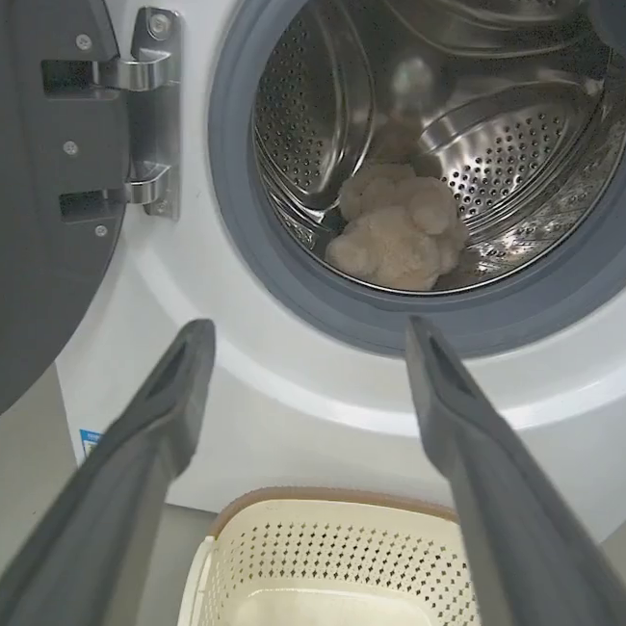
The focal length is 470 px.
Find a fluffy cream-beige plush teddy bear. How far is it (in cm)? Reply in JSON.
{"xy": [399, 245], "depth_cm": 59.1}
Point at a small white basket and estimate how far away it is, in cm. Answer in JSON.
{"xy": [330, 572], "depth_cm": 53.5}
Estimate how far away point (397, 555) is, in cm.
51.8
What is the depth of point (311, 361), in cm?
43.5
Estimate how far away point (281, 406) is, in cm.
44.4
